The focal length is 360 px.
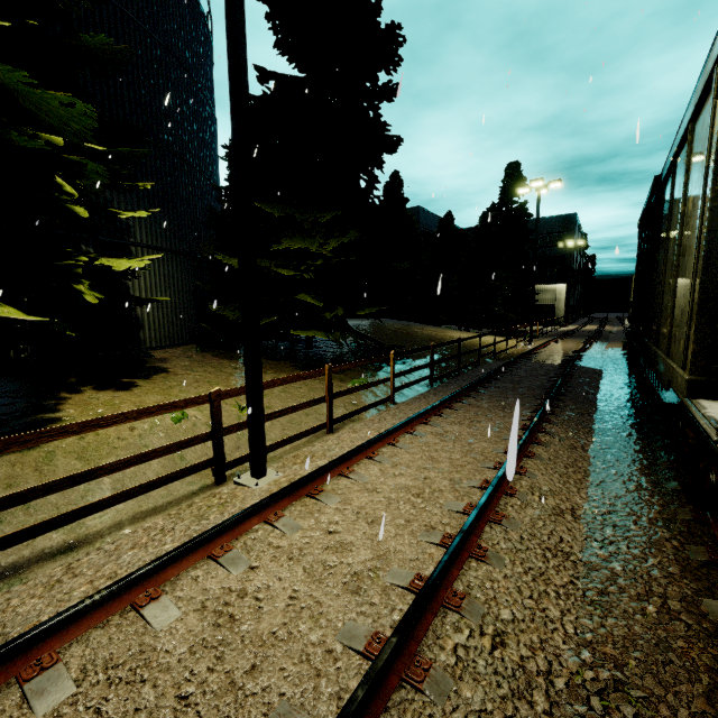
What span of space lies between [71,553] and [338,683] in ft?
10.8

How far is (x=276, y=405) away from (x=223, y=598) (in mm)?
5404

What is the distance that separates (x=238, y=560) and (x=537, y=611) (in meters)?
2.65

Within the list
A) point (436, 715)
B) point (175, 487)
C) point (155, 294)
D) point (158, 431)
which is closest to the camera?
point (436, 715)

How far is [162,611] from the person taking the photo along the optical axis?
9.33 ft

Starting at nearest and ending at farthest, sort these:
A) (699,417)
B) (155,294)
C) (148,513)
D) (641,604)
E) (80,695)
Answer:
(80,695), (641,604), (699,417), (148,513), (155,294)

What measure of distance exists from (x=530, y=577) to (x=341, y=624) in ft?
5.77

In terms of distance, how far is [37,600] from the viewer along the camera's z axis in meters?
3.05

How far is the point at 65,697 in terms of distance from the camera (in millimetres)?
2244

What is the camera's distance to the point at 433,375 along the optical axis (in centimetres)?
1156

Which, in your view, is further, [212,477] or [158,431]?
[158,431]

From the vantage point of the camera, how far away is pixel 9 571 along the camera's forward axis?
3.50 m

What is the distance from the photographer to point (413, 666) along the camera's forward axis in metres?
2.34

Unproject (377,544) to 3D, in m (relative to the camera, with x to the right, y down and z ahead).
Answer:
(0.19, 1.90, 3.67)

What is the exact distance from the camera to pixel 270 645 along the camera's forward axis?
2580 millimetres

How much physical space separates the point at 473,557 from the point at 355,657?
1.47 m

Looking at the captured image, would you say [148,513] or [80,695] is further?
[148,513]

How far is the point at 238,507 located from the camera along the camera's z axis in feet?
14.3

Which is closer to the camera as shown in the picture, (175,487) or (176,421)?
(175,487)

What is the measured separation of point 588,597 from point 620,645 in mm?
483

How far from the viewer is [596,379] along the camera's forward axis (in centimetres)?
1219

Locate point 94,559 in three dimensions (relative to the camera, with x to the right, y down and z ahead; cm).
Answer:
(-265, 201, 361)

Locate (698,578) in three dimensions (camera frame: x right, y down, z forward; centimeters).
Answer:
(300, 194, 318)
